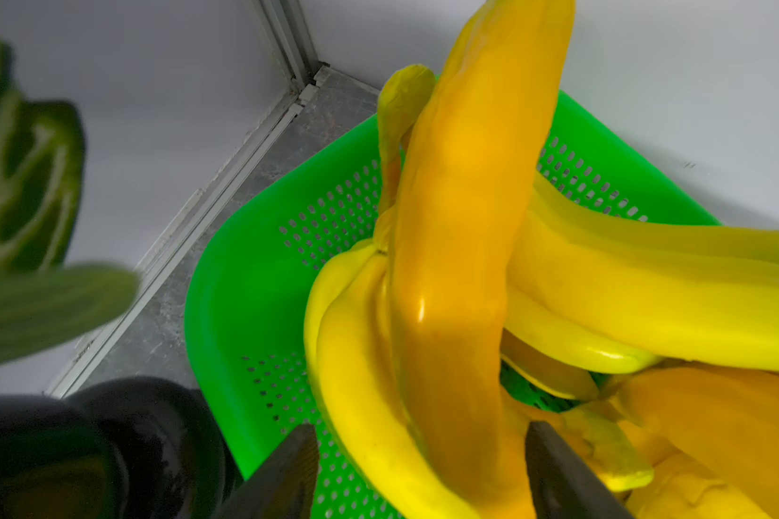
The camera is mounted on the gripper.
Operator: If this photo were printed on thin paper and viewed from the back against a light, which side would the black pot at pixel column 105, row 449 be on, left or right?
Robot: right
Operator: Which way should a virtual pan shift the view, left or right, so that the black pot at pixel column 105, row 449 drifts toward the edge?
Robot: right
